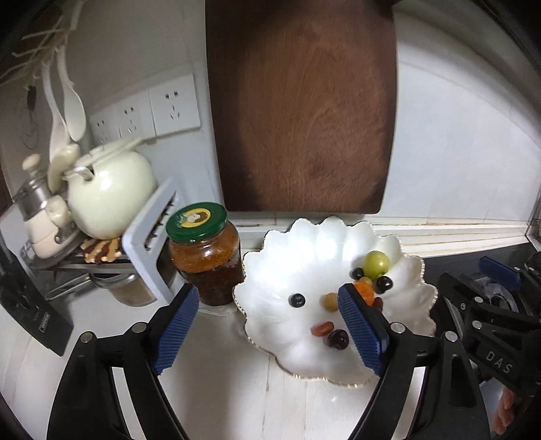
- Guess how far the surface at x=329, y=102 is from the lens. (Unit: cm)
= 23.4
- Find the depth of the surface at x=109, y=273. (Unit: cm)
= 24.1
- Give the depth of the surface at x=226, y=163 relative to the camera. (Unit: cm)
= 30.1
- If I'm looking through this camera, how far away is the surface at x=238, y=99 (cm)?
= 24.1
- The surface at x=207, y=357: less than 10 centimeters from camera?
= Nope.
- Depth of the surface at x=327, y=327 from the viewer (cm)?
= 24.9
- camera to the surface at x=391, y=95 distance pls
(Unit: cm)
= 21.1
- how far is the surface at x=207, y=357 from the surface at x=327, y=327 in real life
(Unit: cm)
= 17.1
